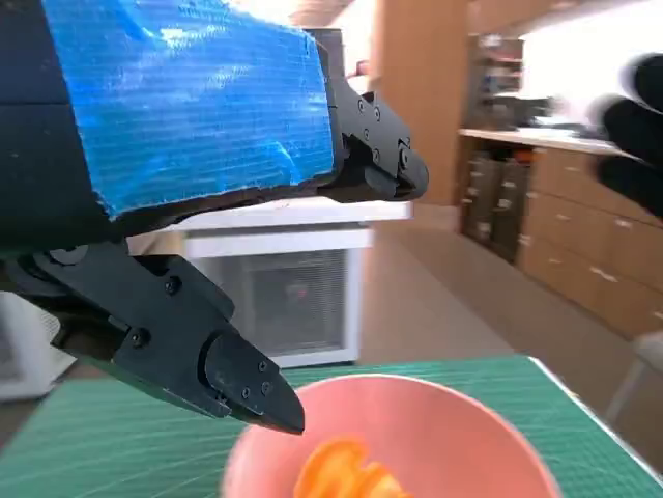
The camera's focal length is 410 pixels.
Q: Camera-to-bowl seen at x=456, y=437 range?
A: 315 millimeters
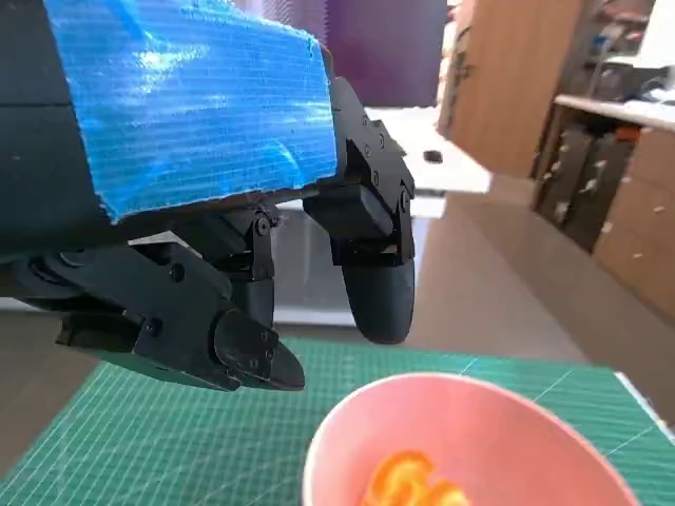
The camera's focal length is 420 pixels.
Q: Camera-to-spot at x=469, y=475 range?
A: 323 millimeters
